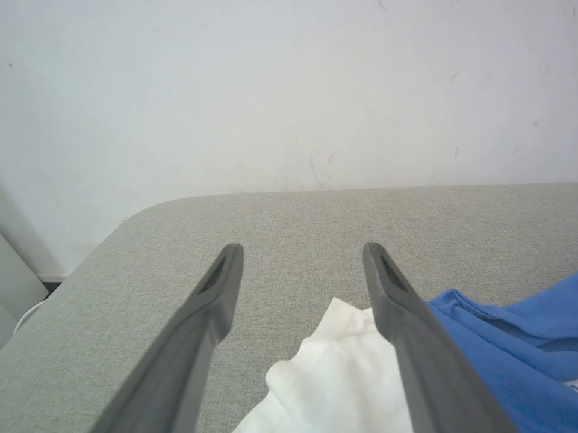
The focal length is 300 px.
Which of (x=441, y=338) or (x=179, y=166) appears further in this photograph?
(x=179, y=166)

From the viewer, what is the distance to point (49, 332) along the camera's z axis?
0.960 ft

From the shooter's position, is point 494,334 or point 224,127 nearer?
point 494,334

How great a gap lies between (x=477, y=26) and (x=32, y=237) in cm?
111.9

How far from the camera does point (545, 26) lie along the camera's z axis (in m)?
0.394

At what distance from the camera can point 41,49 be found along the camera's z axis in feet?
1.756

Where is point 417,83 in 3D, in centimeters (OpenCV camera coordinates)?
(21.3, -22.1, 47.3)

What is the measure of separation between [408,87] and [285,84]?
20.8 cm

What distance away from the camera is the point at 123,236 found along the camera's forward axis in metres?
0.424

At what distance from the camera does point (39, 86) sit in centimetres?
57.8

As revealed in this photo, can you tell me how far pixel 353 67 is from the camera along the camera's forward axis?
47.4 centimetres

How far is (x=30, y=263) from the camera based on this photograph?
90.2 centimetres

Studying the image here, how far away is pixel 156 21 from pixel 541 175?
29.26 inches

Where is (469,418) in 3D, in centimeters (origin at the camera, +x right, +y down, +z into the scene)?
(3.2, 3.6, 4.9)

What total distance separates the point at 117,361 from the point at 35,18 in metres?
0.602

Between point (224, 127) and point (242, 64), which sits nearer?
point (242, 64)

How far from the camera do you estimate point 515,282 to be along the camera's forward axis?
0.764 ft

